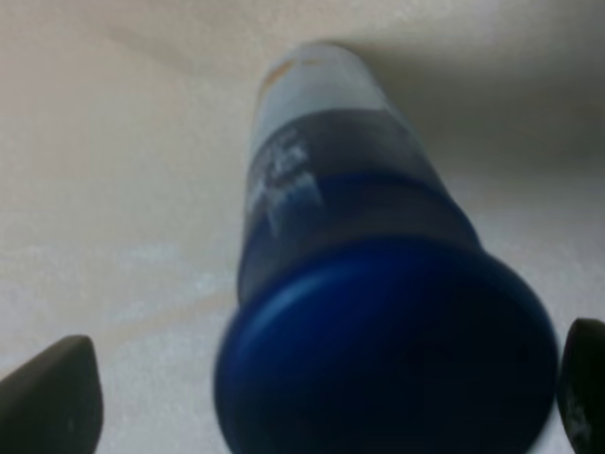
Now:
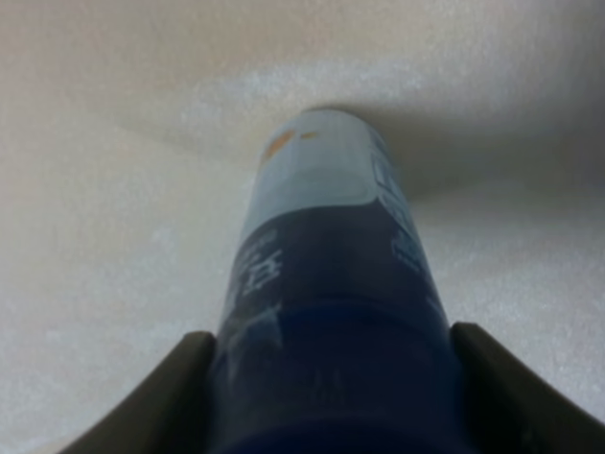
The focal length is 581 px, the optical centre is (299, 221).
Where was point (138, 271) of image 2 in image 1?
[123, 189]
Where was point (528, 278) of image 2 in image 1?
[498, 216]
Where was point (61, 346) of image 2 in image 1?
[43, 261]
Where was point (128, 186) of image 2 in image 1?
[117, 102]
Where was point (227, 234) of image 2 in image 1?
[213, 157]
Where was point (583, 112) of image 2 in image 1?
[560, 55]
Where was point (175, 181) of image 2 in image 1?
[164, 100]
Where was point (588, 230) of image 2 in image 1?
[557, 172]
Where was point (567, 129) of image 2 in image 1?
[544, 70]
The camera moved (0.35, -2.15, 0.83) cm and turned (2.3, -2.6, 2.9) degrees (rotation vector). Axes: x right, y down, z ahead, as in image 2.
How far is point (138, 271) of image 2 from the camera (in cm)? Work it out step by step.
In image 1: (123, 189)
Lens distortion: small
With the camera's turn undone = (123, 189) rotated by (-2.3, 2.6, -2.9) degrees = (151, 221)
Disparity in y = 221 − 271 = -50 px
Pixels from centre = 221 − 221 = 0 px
Depth = (focal length × move down − pixels from centre × move ahead) / disparity = (581 × (-2.15) − 0 × 0.83) / (-50) = (-1249.15 − 0) / (-50) = -1249.15 / (-50) = 25.0 cm
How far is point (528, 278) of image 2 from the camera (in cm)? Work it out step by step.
In image 1: (498, 216)
Lens distortion: small
With the camera's turn undone = (498, 216) rotated by (-2.3, 2.6, -2.9) degrees = (528, 229)
Disparity in y = 229 − 278 = -49 px
Pixels from centre = 229 − 221 = 8 px
Depth = (focal length × move down − pixels from centre × move ahead) / disparity = (581 × (-2.15) − 8 × 0.83) / (-49) = (-1249.15 − 6.64) / (-49) = -1255.79 / (-49) = 25.6 cm
